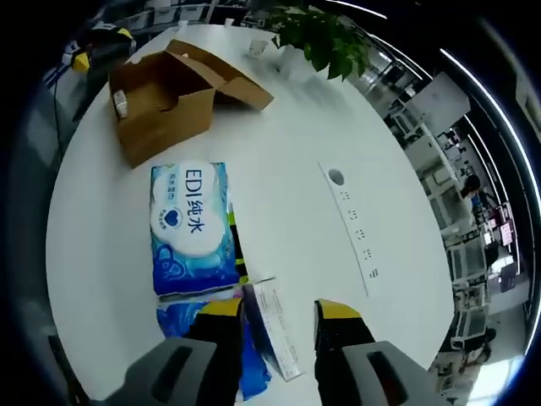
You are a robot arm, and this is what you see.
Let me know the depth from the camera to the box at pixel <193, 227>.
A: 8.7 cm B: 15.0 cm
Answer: B
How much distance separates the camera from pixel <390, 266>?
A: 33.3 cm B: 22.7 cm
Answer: A
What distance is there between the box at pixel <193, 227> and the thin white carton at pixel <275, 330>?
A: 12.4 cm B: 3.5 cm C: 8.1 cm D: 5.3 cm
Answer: A
